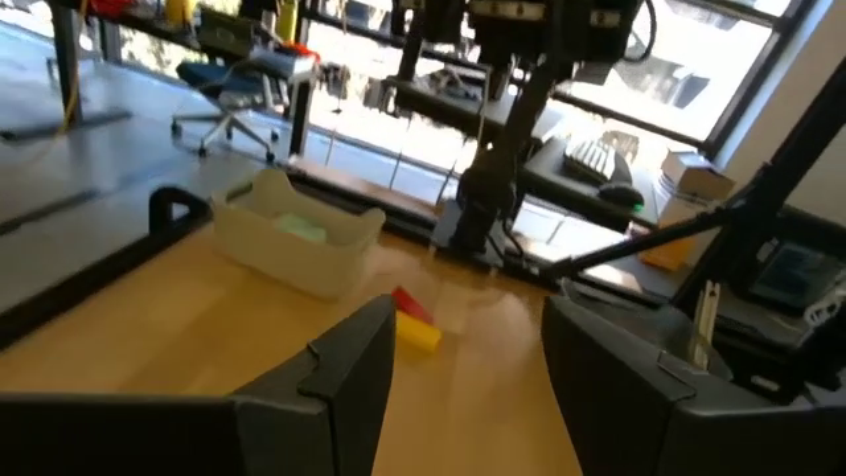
To point the jaws dead-on at the yellow block seen at column 415, row 331, how much should they move horizontally and vertically in the tool frame?
Options: left 2.5 cm and up 22.3 cm | right 2.5 cm and down 22.3 cm | right 2.5 cm and up 22.3 cm | left 2.5 cm and down 22.3 cm
Answer: left 2.5 cm and down 22.3 cm
Fingertips to the pale bin seen at column 315, row 266: how far?
Options: 76.6 cm | 42.9 cm
Answer: 42.9 cm
